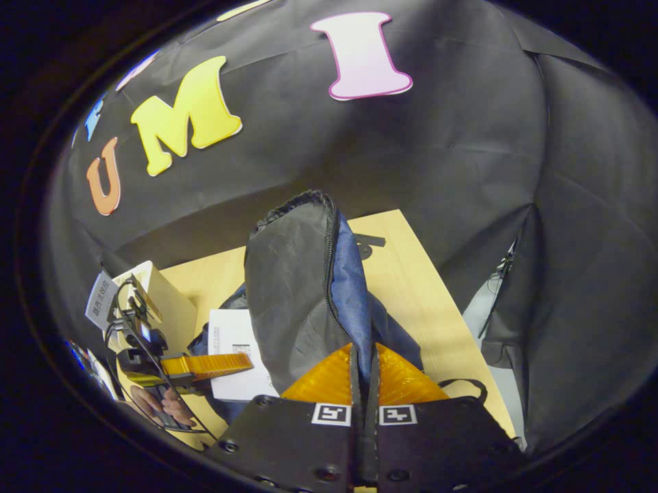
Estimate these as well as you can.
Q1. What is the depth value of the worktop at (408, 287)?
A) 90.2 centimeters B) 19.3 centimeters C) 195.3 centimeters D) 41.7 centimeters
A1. D

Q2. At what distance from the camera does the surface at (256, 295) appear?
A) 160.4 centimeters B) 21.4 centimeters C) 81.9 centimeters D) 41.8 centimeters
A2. B

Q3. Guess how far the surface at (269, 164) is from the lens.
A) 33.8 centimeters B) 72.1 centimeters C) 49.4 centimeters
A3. C

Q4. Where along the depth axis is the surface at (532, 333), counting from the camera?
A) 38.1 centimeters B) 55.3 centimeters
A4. B

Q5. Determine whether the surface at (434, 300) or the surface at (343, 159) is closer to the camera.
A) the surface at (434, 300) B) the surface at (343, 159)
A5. A

